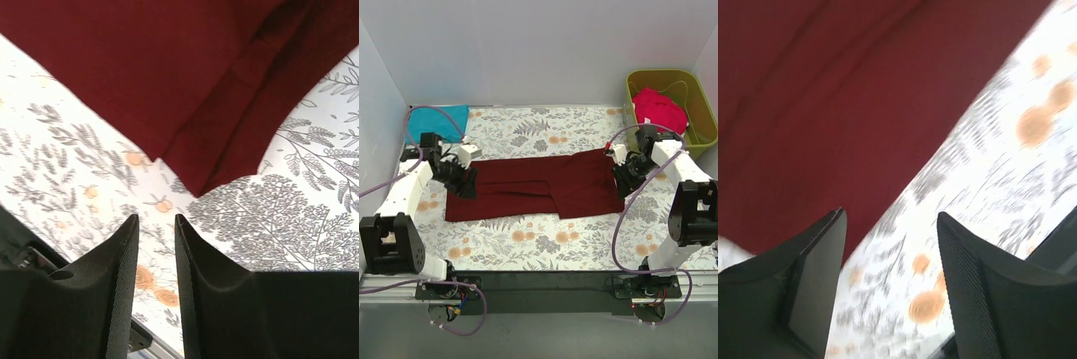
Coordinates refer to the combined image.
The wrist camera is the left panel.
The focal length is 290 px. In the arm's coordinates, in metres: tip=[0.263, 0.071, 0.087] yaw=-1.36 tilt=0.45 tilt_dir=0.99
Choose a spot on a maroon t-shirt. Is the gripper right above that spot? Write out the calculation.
Maroon t-shirt: pixel (166, 75)
Spot straight below the gripper: (188, 161)
Error right in the image ~ -0.018 m
Error up in the image ~ 0.056 m
Image right, in the arm's axes = (cos(yaw), sin(yaw)) = (cos(-1.36), sin(-1.36)) = (0.209, -0.978)
Image up, in the arm's axes = (-sin(yaw), cos(yaw)) = (0.978, 0.209)
Move = error right * image right + error up * image up = -0.018 * (0.209, -0.978) + 0.056 * (0.978, 0.209) = (0.051, 0.029) m
Target = tip + move = (0.263, 0.071) + (0.051, 0.029) = (0.314, 0.100) m
Length of the move = sqrt(0.051**2 + 0.029**2) = 0.059 m
Lined up (within 0.02 m)? 0.059 >= 0.02, so no
